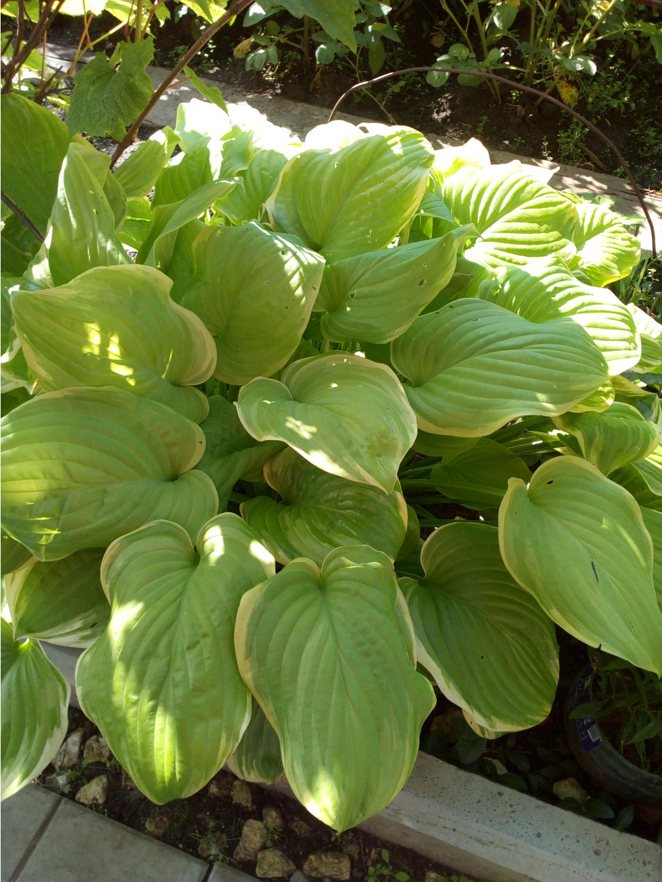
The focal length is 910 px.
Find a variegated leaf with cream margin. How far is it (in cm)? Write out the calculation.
Location: (171, 654)
Edges: (152, 802), (208, 521)
Apparent size = sqrt((208 - 152)**2 + (802 - 521)**2) = 287 px
Real size ~ 25.4 cm
Depth = focal length * real size / apparent size = 910 * 25.4 / 287 = 80.5 cm
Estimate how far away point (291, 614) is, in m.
0.832
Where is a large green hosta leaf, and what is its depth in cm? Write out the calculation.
Location: (335, 680)
Edges: (309, 561), (359, 820)
Apparent size = sqrt((359 - 309)**2 + (820 - 561)**2) = 264 px
Real size ~ 23.6 cm
Depth = focal length * real size / apparent size = 910 * 23.6 / 264 = 81.3 cm
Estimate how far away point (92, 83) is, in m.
0.979
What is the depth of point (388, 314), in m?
0.960
